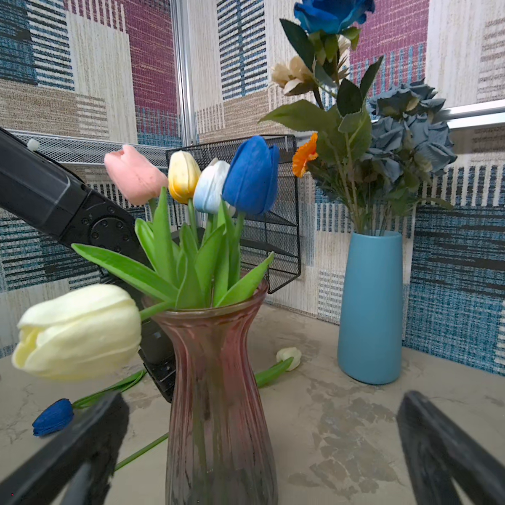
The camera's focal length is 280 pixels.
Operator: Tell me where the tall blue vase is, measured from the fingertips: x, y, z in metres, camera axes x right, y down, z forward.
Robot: (0.162, 0.035, 0.322)
